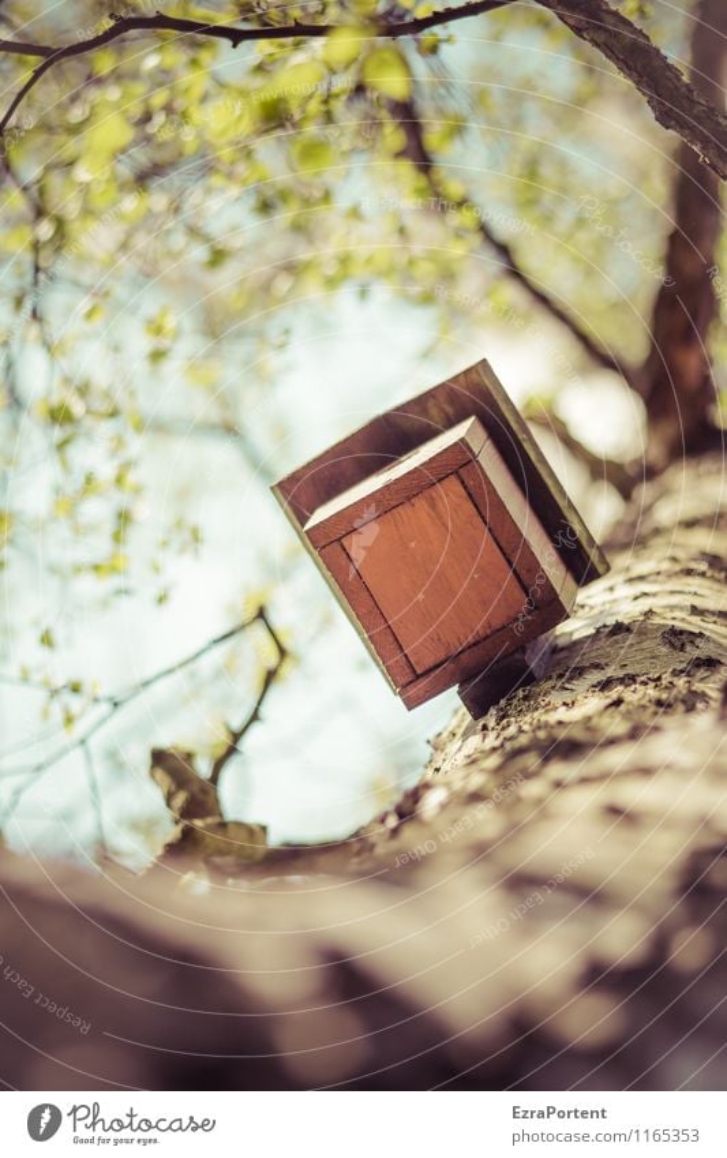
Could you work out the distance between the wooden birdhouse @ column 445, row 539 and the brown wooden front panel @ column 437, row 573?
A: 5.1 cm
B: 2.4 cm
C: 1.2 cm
B

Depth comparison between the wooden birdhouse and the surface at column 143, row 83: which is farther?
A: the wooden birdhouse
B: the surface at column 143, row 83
B

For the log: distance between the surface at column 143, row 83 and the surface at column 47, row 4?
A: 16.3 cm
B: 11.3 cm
B

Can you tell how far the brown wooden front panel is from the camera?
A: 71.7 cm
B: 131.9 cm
A

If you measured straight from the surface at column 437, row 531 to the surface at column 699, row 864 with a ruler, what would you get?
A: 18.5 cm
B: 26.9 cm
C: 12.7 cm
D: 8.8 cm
B

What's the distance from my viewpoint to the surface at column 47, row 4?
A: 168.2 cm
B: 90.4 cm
B

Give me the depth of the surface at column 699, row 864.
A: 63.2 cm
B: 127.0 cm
A

